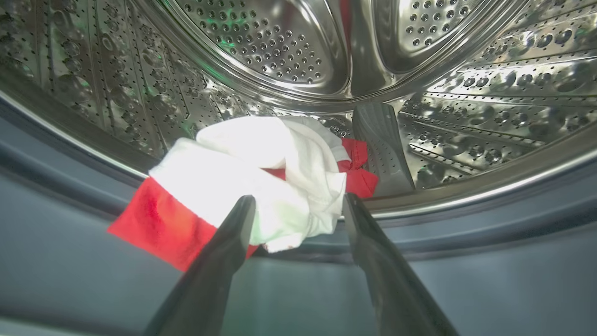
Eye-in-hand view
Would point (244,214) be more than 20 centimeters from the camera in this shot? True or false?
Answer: False.
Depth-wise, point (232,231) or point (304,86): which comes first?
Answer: point (232,231)
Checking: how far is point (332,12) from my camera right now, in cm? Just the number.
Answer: 30.3
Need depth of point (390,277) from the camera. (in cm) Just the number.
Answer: 6.5
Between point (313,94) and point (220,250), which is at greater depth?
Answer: point (313,94)
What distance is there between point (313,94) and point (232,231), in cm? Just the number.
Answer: 35.2
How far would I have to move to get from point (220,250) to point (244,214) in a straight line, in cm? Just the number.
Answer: 1.8
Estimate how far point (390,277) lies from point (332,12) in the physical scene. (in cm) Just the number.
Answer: 35.2
